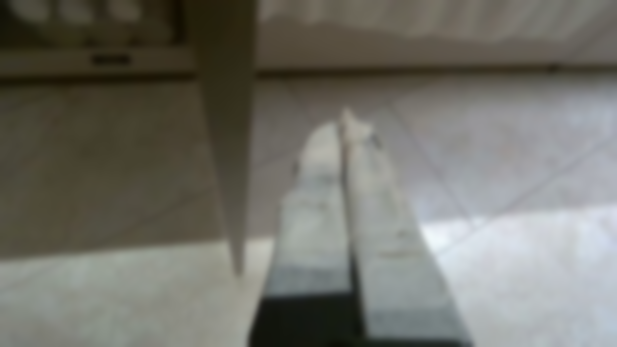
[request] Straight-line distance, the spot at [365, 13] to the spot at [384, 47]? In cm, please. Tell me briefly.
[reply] 14.9 cm
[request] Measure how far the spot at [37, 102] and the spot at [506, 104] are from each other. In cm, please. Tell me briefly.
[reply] Close to 107.2 cm.
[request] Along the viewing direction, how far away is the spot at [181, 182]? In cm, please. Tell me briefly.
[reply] Roughly 81.7 cm.
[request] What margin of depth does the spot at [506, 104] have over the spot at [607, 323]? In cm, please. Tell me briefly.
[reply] By about 15.8 cm.
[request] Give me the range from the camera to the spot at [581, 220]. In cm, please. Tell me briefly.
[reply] It's roughly 92.2 cm from the lens.
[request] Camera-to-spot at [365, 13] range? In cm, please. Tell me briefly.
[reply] About 71.1 cm from the camera.
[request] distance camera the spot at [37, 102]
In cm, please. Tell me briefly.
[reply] Looks like 83.0 cm.
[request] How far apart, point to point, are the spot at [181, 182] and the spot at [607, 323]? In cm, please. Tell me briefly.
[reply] I get 92.2 cm.
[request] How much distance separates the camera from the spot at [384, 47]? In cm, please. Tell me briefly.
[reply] 84.6 cm.
